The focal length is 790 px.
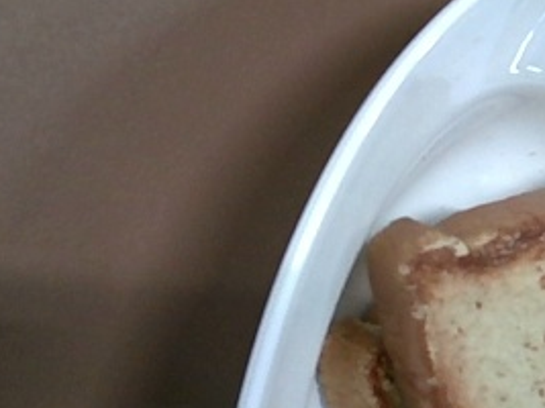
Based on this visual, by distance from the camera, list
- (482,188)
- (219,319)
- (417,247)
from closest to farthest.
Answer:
(417,247), (219,319), (482,188)

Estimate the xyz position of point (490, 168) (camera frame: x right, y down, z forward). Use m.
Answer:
(0.052, -0.008, 0.186)

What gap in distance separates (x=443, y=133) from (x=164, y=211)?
6.3 centimetres

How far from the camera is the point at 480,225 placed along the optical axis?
0.457ft

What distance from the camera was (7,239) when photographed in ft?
0.419

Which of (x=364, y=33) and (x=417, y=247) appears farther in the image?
(x=364, y=33)

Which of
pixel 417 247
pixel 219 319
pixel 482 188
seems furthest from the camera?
pixel 482 188

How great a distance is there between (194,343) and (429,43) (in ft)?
0.236

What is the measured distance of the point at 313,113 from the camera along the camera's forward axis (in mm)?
167

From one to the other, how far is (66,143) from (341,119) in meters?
0.064

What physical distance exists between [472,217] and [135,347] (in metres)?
0.066

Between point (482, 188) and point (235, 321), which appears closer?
point (235, 321)

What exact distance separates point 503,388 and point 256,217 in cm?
5.8

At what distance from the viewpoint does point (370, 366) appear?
0.456ft

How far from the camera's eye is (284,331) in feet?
0.392

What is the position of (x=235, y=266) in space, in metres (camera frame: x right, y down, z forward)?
(-0.007, 0.012, 0.159)

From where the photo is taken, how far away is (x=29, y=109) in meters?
0.127

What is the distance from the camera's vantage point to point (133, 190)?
0.141m

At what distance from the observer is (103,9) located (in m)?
0.133

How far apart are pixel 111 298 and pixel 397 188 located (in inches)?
2.35

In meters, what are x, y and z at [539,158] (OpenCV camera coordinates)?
(0.068, -0.012, 0.197)

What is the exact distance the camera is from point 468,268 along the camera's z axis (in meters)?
0.131

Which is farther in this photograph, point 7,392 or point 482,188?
point 482,188
